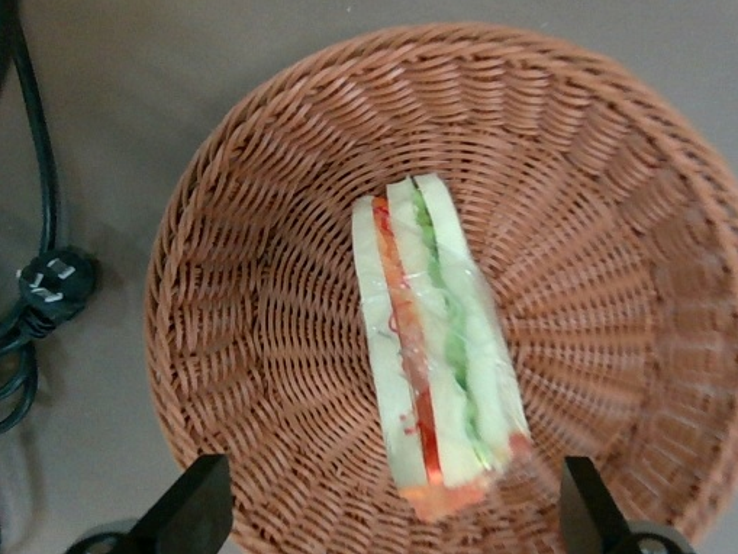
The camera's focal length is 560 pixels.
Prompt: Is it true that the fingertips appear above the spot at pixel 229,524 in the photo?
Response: Yes.

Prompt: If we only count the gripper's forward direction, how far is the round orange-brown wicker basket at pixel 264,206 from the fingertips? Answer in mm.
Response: That'd be 144 mm.

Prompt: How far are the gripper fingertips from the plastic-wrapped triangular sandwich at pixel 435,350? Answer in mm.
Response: My estimate: 67 mm.

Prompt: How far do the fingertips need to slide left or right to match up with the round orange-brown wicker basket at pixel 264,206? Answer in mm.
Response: 79 mm left.

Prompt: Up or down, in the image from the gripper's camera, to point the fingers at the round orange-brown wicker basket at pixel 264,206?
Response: Up, in the camera frame.

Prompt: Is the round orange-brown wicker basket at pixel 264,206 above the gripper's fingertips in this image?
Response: Yes.

